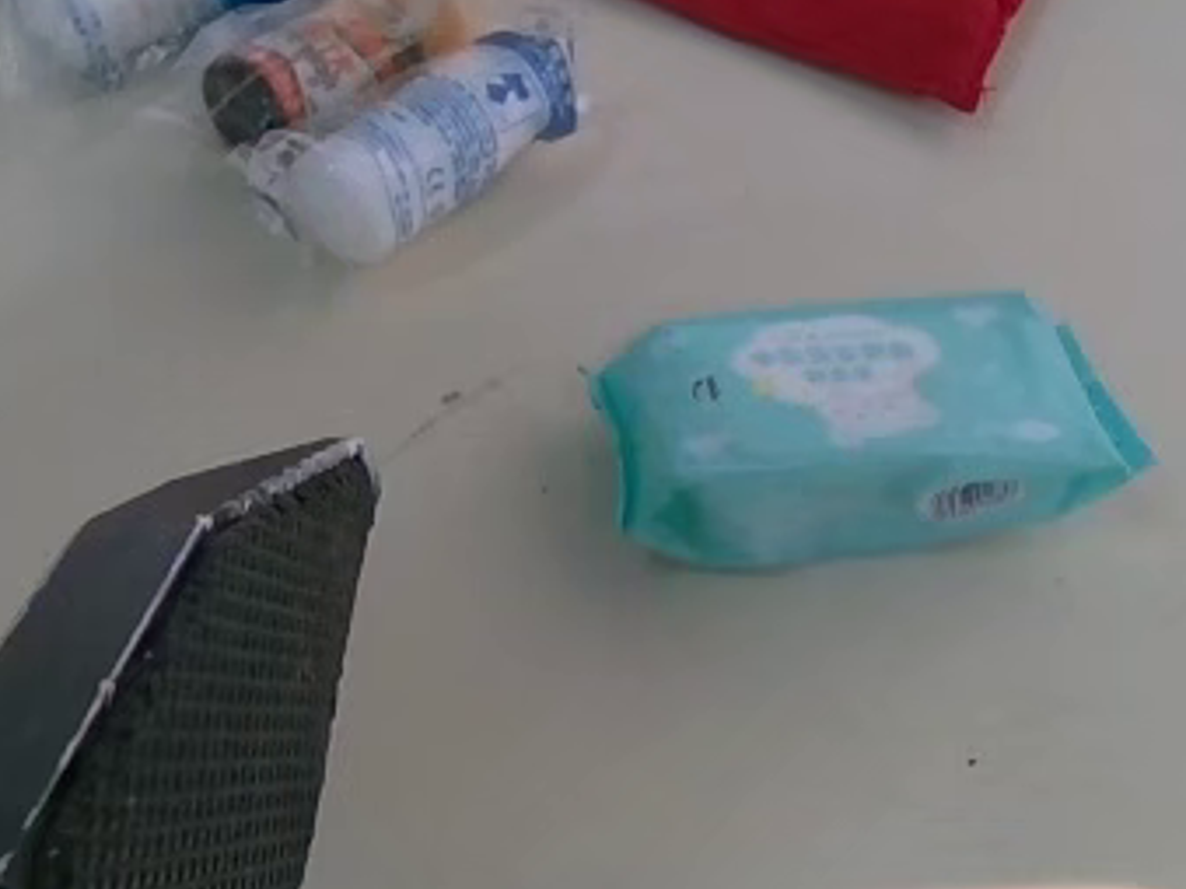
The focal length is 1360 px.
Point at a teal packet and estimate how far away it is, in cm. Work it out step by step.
Pixel: (893, 425)
Edges: (858, 306), (888, 552)
Size in the image = √((888 − 858)² + (552 − 306)²) = 248 px
Physical size ≈ 5.1 cm
Depth = focal length × physical size ÷ size in the image = 1360 × 5.1 ÷ 248 = 28.0 cm
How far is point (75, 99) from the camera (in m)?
0.327
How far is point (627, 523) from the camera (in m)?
0.256
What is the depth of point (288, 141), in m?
0.290
